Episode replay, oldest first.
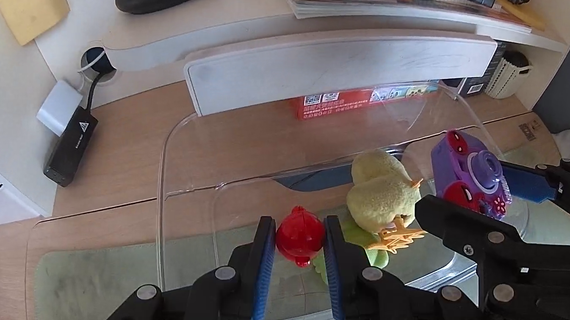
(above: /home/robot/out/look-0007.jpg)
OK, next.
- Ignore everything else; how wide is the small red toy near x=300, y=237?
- 0.8 inches
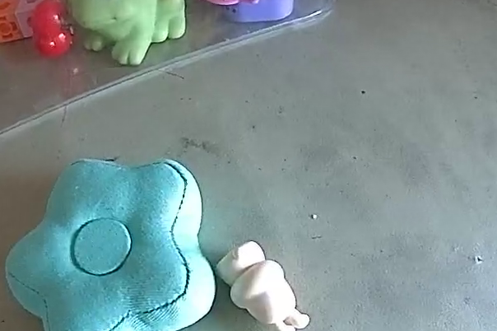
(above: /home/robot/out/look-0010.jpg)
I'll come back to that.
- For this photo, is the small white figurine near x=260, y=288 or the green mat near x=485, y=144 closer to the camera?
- The small white figurine
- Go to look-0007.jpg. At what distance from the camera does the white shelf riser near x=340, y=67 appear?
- 5.8 inches
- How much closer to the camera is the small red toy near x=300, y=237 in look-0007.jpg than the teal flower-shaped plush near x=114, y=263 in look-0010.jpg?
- 2.2 inches
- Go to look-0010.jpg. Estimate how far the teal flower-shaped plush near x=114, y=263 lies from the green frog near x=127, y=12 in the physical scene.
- 4.7 inches
